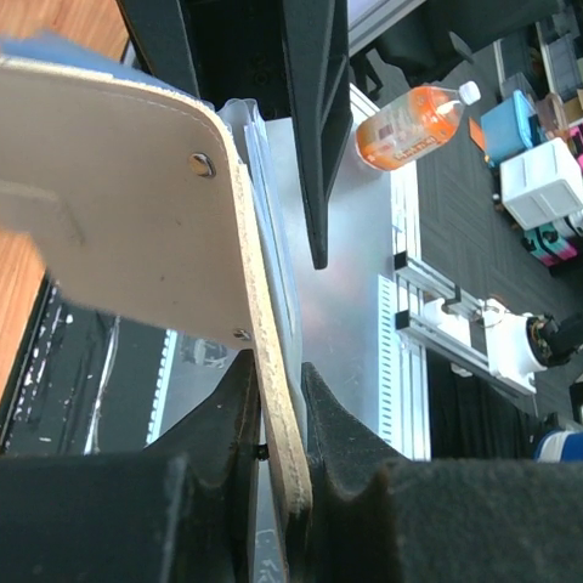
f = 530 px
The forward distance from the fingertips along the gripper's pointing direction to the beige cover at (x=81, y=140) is 22 mm.
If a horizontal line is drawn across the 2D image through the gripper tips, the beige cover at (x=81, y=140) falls above it.
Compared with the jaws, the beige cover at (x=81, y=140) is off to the left.
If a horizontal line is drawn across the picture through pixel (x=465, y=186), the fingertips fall below it.
